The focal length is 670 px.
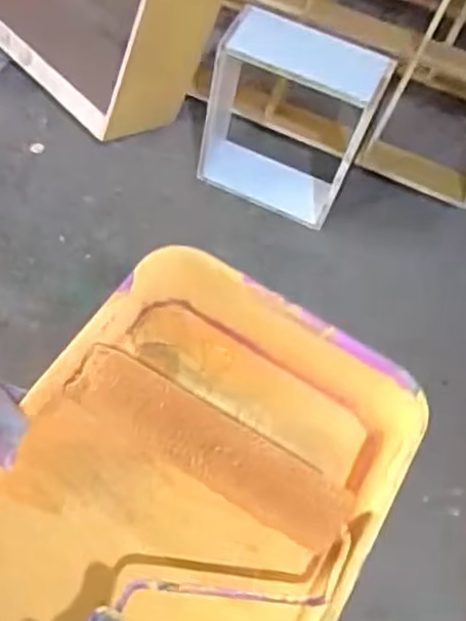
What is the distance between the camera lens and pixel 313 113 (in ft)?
7.17

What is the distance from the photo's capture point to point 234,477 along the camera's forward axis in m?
0.51

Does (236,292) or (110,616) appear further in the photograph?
(236,292)

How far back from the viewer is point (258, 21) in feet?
5.48

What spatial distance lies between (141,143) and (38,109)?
1.120 feet

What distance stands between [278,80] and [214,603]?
1.90 meters

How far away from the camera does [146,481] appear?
1.764ft

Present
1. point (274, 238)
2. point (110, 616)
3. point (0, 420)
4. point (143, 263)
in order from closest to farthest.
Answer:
point (110, 616) → point (0, 420) → point (143, 263) → point (274, 238)

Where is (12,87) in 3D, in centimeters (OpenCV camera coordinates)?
(-69.0, -69.5, 206.0)

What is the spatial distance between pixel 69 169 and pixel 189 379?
4.920 feet

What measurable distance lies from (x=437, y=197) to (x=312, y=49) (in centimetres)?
66.1

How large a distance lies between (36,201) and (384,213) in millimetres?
1044

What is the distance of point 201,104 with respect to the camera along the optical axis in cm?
203.7

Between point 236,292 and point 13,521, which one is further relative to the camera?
point 236,292

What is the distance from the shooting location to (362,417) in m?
0.66

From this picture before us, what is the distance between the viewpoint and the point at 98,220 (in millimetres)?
1939

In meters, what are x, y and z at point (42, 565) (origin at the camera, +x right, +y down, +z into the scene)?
(-0.146, 0.195, 0.490)

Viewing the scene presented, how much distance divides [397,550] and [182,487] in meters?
1.21

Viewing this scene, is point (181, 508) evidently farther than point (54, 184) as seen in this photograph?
No

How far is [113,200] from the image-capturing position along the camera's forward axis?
1.95 metres

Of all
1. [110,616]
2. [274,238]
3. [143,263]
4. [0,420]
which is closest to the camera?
[110,616]

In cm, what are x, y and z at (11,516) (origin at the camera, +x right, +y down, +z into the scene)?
(-17.3, 16.1, 50.0)

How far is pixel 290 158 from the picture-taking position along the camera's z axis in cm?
208.2
